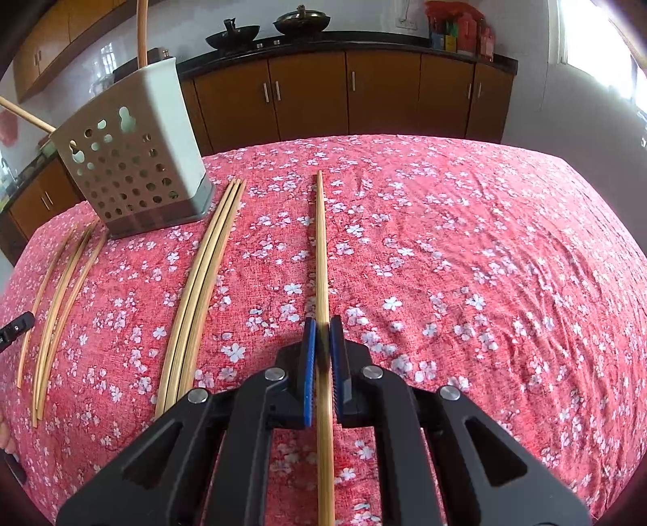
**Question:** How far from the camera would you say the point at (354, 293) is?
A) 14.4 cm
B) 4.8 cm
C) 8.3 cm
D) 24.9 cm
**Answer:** A

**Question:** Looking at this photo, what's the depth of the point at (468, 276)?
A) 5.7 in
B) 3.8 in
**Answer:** A

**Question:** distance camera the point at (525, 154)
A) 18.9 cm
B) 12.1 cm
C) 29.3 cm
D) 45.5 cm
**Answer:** C

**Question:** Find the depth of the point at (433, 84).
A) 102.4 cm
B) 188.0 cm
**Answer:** A

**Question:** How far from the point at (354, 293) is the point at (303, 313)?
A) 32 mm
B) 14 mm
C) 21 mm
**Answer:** A

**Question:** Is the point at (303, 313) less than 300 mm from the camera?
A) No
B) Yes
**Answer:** B

